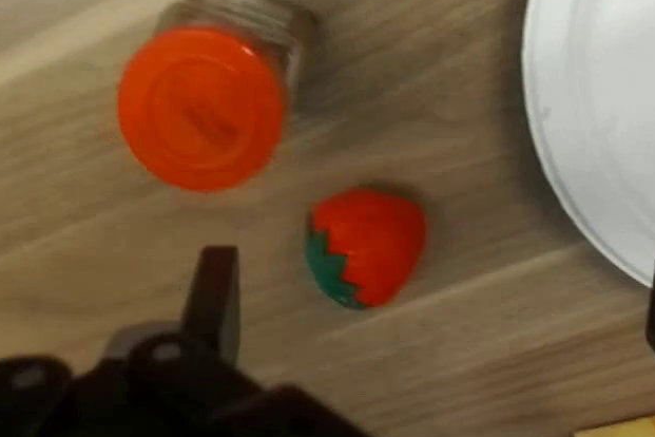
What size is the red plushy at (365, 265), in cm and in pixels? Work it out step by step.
Real span ≈ 4.6 cm
Edge pixels: (365, 187), (365, 308)
Span in pixels = 308 - 187 = 121 px
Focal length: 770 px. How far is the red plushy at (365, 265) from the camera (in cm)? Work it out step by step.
Depth = focal length × real span / span in pixels = 770 × 4.6 / 121 = 29.3 cm
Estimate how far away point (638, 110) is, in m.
0.298
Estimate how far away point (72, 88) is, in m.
0.312
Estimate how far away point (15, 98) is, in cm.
31.5
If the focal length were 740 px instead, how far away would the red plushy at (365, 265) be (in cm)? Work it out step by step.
Depth = focal length × real span / span in pixels = 740 × 4.6 / 121 = 28.1 cm
